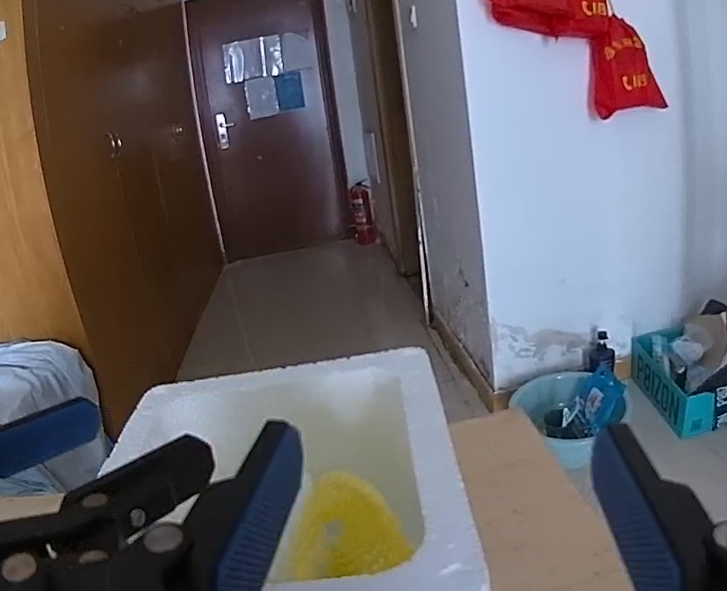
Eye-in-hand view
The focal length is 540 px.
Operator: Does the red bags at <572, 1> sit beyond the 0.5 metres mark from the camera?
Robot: yes
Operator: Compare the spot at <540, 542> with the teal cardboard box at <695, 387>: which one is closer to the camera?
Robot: the spot at <540, 542>
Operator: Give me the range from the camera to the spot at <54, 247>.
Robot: 1.46 metres
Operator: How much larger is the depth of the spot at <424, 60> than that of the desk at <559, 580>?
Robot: 1.41 metres
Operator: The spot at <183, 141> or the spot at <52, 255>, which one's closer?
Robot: the spot at <52, 255>
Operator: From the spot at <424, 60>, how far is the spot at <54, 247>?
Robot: 1.35 metres
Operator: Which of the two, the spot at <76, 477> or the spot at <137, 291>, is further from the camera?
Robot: the spot at <137, 291>
